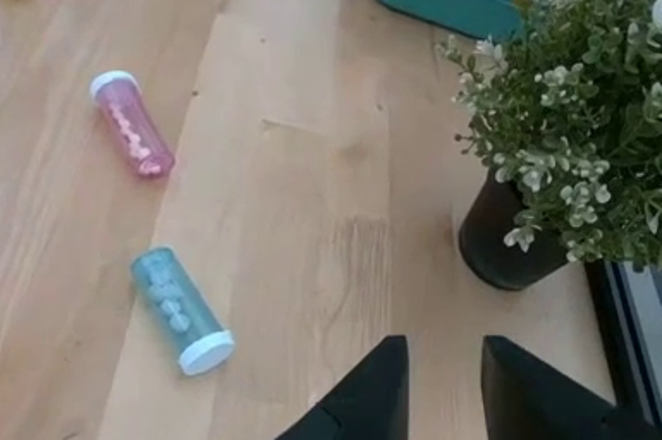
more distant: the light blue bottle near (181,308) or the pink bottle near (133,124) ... the pink bottle
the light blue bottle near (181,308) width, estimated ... 0.9 in
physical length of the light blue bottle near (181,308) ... 2.6 in
